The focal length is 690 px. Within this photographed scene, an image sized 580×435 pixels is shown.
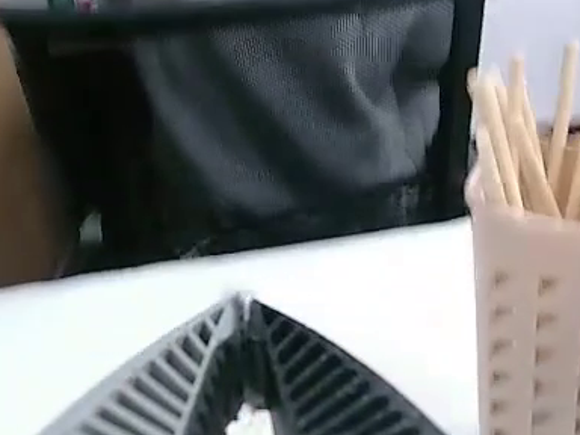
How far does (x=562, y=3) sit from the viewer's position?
185.6cm

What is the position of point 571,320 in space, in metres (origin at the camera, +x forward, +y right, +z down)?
(0.237, 0.094, 0.034)

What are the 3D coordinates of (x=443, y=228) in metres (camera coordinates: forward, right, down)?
(0.472, 0.104, 0.007)

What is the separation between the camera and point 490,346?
25.8 centimetres

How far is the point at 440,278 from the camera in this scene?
16.83 inches

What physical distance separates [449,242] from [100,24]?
38.6 cm

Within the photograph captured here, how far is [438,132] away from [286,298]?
1.321 feet

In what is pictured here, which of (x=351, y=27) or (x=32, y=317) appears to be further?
(x=351, y=27)

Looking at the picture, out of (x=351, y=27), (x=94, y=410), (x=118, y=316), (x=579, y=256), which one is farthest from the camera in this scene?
(x=351, y=27)

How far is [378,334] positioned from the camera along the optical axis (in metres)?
0.39

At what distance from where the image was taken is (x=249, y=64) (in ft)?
2.21

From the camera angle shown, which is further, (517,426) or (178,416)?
(517,426)

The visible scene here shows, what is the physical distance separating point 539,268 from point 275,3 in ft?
1.55

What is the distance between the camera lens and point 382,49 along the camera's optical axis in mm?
686

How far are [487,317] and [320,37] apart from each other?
0.46 meters

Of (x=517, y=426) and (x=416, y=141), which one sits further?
(x=416, y=141)

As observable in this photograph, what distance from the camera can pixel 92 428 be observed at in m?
0.09

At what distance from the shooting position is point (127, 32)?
2.088ft

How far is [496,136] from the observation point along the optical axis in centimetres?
25.5

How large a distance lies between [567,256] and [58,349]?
28.8cm

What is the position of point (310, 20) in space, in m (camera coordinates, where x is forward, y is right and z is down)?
(0.653, 0.020, -0.190)

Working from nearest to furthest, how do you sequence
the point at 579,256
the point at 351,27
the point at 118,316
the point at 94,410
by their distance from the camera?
the point at 94,410 < the point at 579,256 < the point at 118,316 < the point at 351,27
